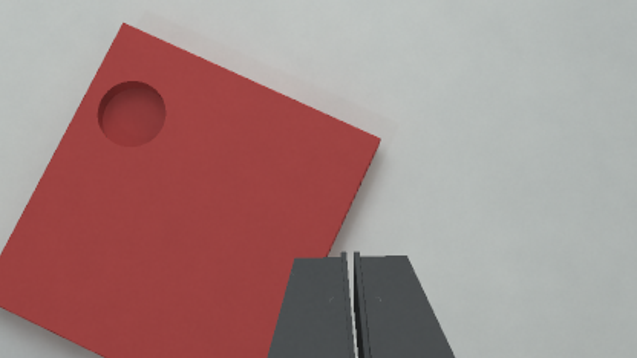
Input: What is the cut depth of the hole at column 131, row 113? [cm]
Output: 1.0
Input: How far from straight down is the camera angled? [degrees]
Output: 11
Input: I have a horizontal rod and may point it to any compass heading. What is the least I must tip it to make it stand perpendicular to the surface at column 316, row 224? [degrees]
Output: 90
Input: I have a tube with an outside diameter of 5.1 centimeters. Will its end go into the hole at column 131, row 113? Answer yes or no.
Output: no
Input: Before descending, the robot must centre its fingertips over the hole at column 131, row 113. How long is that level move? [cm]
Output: 11.3
